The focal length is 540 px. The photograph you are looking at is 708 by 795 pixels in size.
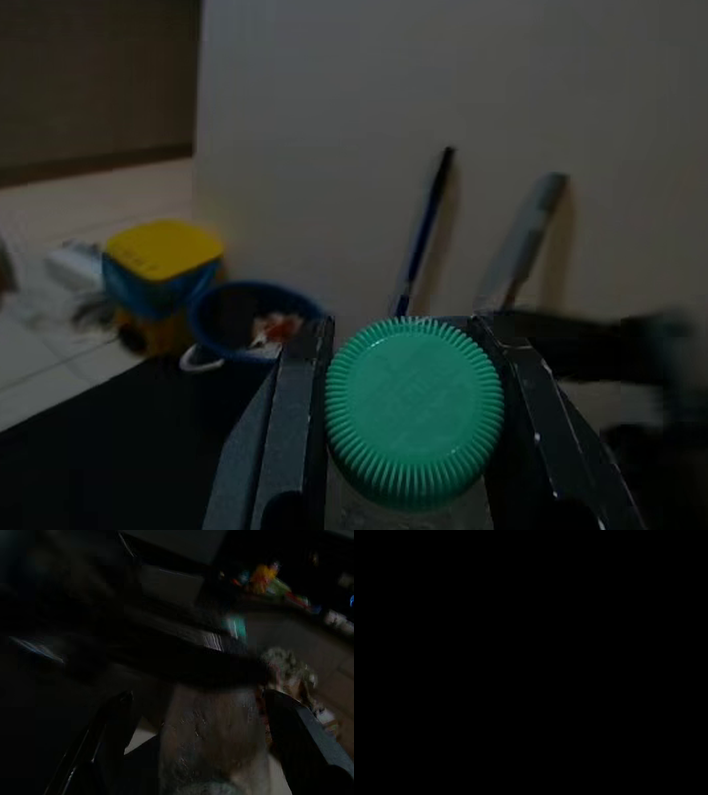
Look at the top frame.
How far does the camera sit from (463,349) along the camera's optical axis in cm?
8.7

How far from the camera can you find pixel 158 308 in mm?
1218

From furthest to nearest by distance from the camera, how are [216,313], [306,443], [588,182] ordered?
[216,313] → [588,182] → [306,443]

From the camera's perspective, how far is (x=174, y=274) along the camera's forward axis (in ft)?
3.96

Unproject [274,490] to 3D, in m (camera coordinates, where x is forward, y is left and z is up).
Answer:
(0.066, 0.010, -0.028)

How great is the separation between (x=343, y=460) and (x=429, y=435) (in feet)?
0.04

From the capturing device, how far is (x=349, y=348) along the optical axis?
0.09 metres

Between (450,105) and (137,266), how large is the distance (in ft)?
2.50

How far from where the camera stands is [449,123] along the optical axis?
2.941ft

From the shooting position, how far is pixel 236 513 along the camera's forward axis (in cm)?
6.6

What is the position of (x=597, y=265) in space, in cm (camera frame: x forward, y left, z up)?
(81.9, -37.7, 0.0)

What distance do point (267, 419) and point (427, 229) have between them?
0.87 metres

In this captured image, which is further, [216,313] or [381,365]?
[216,313]

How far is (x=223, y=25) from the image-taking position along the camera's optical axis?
1.12 metres

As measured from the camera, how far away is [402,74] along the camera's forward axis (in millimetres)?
915

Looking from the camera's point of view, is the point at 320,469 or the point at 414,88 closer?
the point at 320,469

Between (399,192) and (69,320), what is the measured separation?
0.92m

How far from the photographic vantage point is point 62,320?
135.3 centimetres

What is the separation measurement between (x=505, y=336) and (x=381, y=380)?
2.5 centimetres

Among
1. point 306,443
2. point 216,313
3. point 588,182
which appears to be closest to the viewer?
point 306,443

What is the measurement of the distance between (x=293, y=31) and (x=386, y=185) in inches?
13.34

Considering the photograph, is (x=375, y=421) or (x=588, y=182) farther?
(x=588, y=182)

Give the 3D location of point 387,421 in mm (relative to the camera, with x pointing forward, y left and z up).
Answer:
(80, -5, -23)
